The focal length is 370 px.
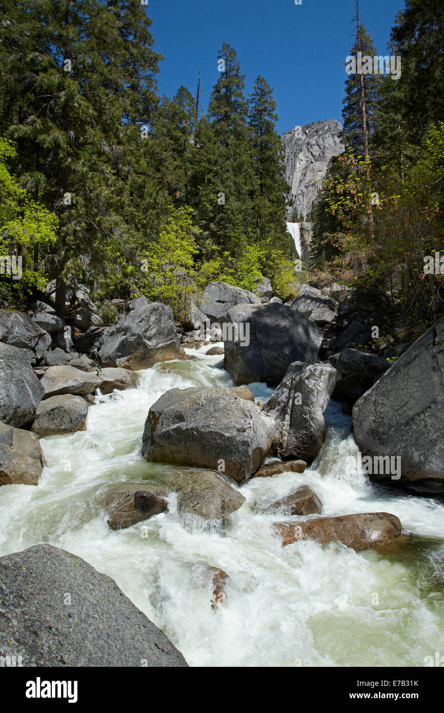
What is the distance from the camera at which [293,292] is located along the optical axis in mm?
33312

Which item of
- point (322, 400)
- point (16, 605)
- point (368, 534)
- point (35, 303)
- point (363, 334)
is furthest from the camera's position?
point (35, 303)

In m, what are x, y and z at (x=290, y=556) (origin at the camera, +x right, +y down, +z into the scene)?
(1.07, 3.09, 5.78)

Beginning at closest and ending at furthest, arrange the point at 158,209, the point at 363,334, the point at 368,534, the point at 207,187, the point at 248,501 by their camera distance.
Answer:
the point at 368,534 < the point at 248,501 < the point at 363,334 < the point at 158,209 < the point at 207,187

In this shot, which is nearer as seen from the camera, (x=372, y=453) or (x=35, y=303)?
(x=372, y=453)

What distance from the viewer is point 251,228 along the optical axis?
33.8 meters

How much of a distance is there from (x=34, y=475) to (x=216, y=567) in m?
4.48

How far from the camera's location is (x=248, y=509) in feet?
23.0

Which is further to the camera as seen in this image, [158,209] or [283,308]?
[158,209]

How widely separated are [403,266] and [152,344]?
10.2 meters

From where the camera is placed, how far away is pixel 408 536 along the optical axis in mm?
6156

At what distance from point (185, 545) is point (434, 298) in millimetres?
7185

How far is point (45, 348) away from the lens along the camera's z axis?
14391mm

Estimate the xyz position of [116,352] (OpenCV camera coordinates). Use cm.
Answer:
(-442, -16, 1560)

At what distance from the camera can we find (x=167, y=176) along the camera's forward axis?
83.9ft

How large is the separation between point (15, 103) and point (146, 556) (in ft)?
60.3

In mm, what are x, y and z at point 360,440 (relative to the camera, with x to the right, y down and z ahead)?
(3153, 1913, 8523)

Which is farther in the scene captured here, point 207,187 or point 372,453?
point 207,187

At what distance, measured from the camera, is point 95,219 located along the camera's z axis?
52.6 ft

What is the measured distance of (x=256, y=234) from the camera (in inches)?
1368

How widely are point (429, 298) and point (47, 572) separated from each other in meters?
8.94

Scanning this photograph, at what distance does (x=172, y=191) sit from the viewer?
90.4 ft

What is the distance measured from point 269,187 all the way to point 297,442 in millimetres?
34029
